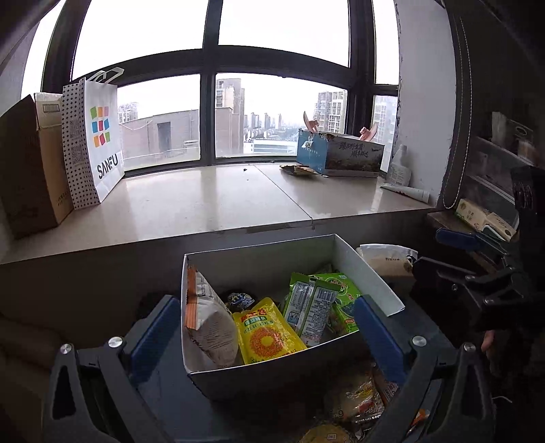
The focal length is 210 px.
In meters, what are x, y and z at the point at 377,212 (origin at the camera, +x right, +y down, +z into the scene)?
(0.280, -0.062, 0.488)

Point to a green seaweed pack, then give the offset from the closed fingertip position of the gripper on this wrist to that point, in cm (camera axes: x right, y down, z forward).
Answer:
(344,307), offset (11.5, 7.3, 16.2)

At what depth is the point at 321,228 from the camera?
17.53 inches

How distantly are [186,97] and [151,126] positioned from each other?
0.19 m

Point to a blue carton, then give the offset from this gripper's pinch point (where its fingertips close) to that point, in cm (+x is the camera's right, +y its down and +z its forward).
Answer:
(341, 155), offset (26.8, -33.4, 57.4)

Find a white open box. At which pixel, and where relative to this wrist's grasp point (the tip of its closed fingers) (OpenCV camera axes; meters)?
[371, 273], offset (0.167, 0.025, 0.176)

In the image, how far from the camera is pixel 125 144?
0.67 meters

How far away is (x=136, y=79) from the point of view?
51.9cm

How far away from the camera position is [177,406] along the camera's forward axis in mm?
205

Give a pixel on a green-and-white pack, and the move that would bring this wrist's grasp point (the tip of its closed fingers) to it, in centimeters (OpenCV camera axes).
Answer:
(308,307), offset (5.9, 7.0, 16.4)

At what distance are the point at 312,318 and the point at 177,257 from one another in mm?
264

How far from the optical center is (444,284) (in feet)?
0.34

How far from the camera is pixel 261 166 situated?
0.79 metres

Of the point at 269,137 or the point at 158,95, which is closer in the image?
the point at 158,95

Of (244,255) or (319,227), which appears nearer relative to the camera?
(244,255)

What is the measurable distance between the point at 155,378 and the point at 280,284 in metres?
0.30

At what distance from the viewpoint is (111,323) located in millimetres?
384

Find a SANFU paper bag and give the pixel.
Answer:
(99, 143)

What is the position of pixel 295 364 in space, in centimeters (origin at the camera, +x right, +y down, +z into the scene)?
(3.0, 14.5, 20.4)

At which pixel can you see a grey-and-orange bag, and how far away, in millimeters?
[208, 324], 194 millimeters

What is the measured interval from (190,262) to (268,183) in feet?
1.24

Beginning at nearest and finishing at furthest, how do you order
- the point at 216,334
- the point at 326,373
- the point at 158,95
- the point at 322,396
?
the point at 216,334, the point at 322,396, the point at 326,373, the point at 158,95

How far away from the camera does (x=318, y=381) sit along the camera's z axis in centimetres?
25.8
